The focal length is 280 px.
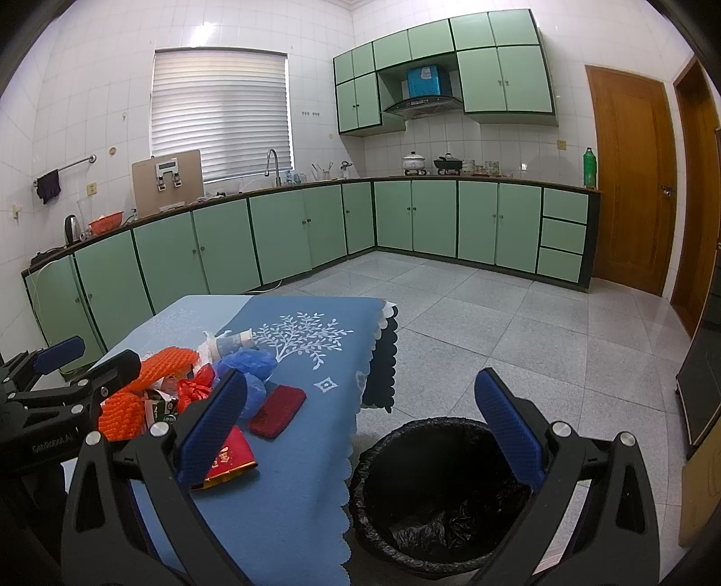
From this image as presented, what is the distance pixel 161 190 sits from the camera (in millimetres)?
1443

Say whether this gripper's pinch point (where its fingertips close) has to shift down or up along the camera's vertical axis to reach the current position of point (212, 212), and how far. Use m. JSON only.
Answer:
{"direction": "up", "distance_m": 0.591}

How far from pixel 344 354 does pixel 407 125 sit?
301.1cm

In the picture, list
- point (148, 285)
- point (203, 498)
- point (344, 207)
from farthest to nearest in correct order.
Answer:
point (344, 207) → point (148, 285) → point (203, 498)

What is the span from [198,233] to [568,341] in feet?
7.543

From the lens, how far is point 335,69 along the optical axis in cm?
241.9

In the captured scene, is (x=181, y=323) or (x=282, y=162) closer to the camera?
(x=181, y=323)

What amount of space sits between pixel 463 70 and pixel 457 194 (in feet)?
3.797

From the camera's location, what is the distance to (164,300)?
4.848ft

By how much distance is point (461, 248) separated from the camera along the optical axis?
2.247 meters

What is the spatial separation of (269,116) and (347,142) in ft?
3.444

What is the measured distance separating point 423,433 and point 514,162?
8.234ft

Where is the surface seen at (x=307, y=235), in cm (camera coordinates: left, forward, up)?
(45.0, 223.0, 49.2)

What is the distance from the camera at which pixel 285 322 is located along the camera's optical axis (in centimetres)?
53.9

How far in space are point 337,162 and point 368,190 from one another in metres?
0.629

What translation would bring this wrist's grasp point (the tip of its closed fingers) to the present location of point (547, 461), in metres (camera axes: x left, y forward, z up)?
(-0.054, -0.072, -0.013)

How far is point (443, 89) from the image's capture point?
2.041 metres

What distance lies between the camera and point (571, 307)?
4.717ft

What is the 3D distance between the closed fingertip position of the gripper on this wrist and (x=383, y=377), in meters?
0.618

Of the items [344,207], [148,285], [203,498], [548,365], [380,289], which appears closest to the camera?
[203,498]

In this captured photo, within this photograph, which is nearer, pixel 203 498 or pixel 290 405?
pixel 203 498

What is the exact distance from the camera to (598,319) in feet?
4.106

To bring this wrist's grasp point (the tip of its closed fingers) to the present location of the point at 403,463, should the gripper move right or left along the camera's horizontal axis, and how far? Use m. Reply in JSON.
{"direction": "right", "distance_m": 0.090}

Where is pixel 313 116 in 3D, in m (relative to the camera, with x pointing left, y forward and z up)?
(0.517, 2.500, 1.919)

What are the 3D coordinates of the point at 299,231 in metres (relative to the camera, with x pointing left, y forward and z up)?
(0.505, 2.161, 0.516)

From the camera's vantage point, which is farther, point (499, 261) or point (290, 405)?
point (499, 261)

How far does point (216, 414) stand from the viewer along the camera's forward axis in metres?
0.081
